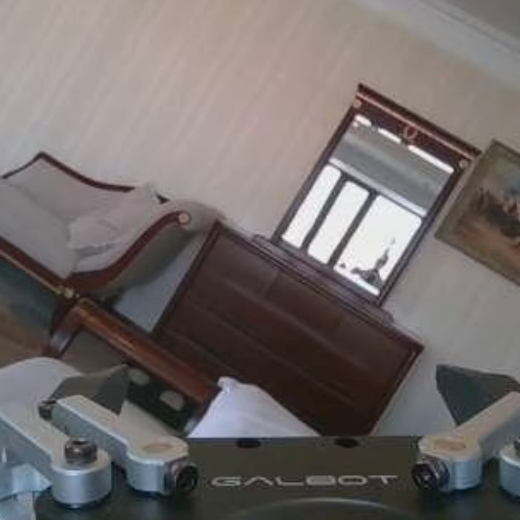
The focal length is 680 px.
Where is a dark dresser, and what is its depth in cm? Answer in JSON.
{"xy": [254, 317], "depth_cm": 327.2}
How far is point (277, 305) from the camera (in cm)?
325.8
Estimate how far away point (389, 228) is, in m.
3.641
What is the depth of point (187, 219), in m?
3.050
